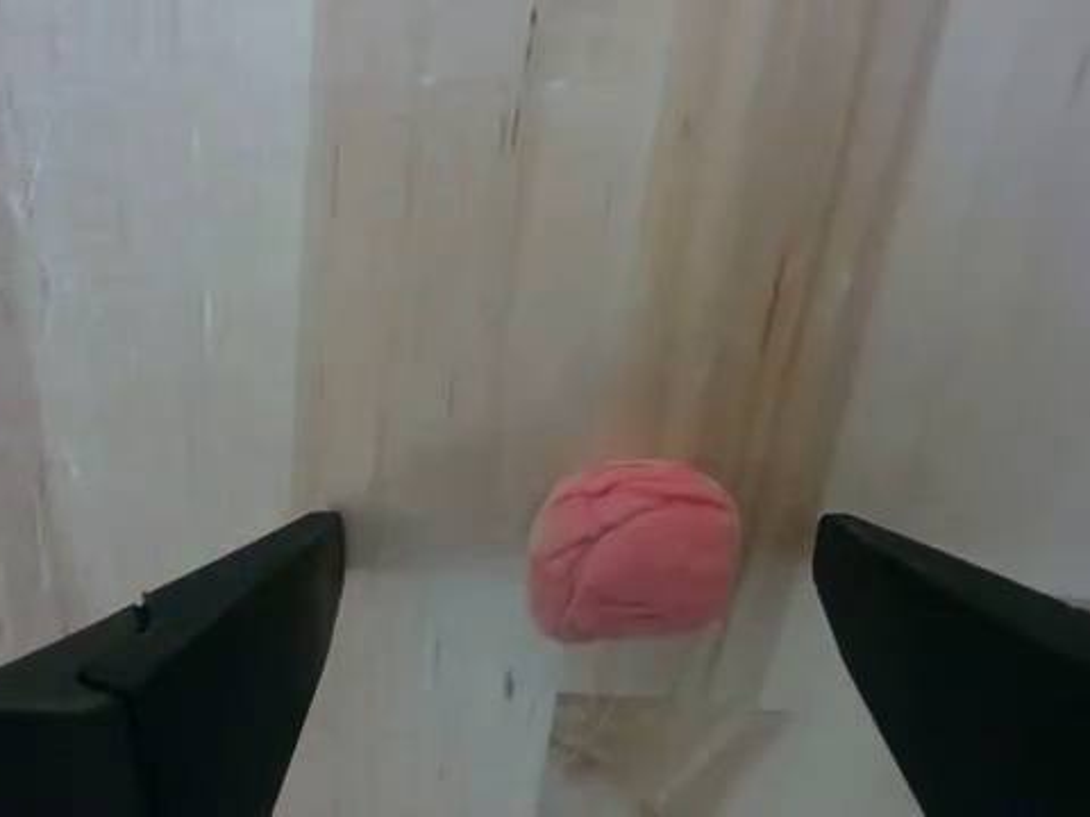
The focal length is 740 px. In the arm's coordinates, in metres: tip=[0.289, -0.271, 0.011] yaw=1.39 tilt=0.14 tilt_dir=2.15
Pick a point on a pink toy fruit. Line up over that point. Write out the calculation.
Pink toy fruit: pixel (634, 552)
Spot straight below the gripper: (573, 522)
Offset right in the picture ≈ 0.009 m
Offset up in the picture ≈ -0.004 m
Picture right, in the arm's axes = (cos(yaw), sin(yaw)) = (cos(1.39), sin(1.39)) = (0.180, 0.984)
Picture up, in the arm's axes = (-sin(yaw), cos(yaw)) = (-0.984, 0.180)
Move = offset right × picture right + offset up × picture up = 0.009 × (0.180, 0.984) + (-0.004) × (-0.984, 0.180) = (0.006, 0.008) m
Goal = tip + move = (0.289, -0.271) + (0.006, 0.008) = (0.295, -0.263) m
Length of the move = √(0.006² + 0.008²) = 0.010 m
Lined up before the move (within 0.02 m)? 0.010 < 0.02, so yes
